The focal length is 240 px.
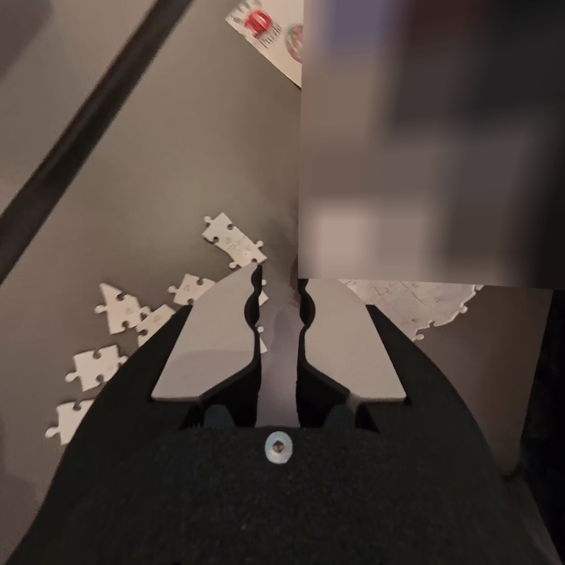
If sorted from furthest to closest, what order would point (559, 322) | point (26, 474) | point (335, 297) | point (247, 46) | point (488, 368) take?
1. point (559, 322)
2. point (488, 368)
3. point (247, 46)
4. point (26, 474)
5. point (335, 297)

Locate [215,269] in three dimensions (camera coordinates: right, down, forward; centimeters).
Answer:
(-6.2, -1.2, 21.8)

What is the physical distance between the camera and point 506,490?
0.891 feet

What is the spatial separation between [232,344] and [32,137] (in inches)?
9.72

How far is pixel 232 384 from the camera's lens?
0.216ft

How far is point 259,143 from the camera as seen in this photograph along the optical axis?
0.779ft

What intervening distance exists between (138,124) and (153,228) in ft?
0.301

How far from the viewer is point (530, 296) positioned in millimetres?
339

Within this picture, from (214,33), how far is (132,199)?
18.5 centimetres

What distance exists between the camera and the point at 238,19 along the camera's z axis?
0.782 feet

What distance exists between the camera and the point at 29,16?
188 millimetres

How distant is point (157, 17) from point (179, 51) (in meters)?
0.033

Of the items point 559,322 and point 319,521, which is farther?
point 559,322

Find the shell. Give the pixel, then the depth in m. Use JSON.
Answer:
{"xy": [413, 302], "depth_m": 0.220}

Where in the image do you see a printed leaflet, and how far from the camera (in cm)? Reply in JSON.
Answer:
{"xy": [266, 30], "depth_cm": 24.6}

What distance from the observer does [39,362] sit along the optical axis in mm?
177

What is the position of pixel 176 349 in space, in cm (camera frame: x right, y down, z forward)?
(-3.4, 2.1, 7.5)

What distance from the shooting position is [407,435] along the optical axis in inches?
2.14

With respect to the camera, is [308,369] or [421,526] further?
[308,369]
